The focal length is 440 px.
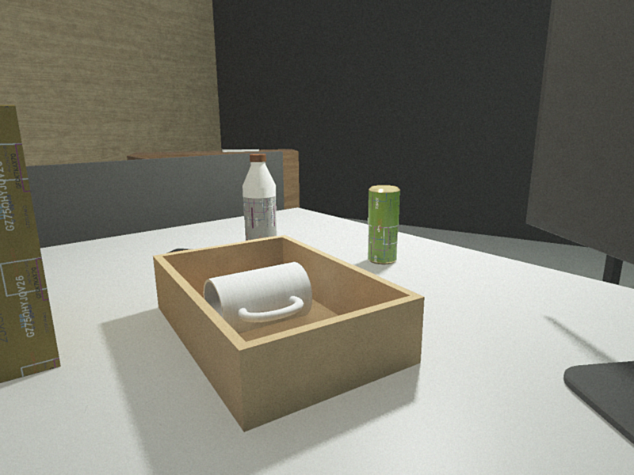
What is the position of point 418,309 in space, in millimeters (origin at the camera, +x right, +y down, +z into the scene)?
(102, 73, 447)

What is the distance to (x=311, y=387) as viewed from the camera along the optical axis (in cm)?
39.4

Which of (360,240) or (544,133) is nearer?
(544,133)

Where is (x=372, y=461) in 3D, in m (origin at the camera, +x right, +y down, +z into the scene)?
(0.042, 0.169, 0.333)

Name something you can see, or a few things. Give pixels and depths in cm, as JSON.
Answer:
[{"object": "can", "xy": [383, 224], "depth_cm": 76.1}, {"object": "mug", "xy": [260, 296], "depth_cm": 50.8}, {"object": "bottle", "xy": [259, 200], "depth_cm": 80.3}]

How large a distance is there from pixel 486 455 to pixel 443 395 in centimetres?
7.7

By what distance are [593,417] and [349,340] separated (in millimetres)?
218

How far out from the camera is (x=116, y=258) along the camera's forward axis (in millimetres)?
832

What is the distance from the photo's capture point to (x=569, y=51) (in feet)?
1.689

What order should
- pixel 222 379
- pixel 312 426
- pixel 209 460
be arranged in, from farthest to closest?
pixel 222 379
pixel 312 426
pixel 209 460

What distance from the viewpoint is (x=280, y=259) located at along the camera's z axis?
68.9cm

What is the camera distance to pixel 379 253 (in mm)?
776

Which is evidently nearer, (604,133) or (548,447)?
(548,447)

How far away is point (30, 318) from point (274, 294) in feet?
0.811

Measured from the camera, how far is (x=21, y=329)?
17.21 inches

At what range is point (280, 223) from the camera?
43.34 inches

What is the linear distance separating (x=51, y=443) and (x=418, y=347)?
0.337 metres

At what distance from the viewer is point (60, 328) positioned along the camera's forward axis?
551 millimetres
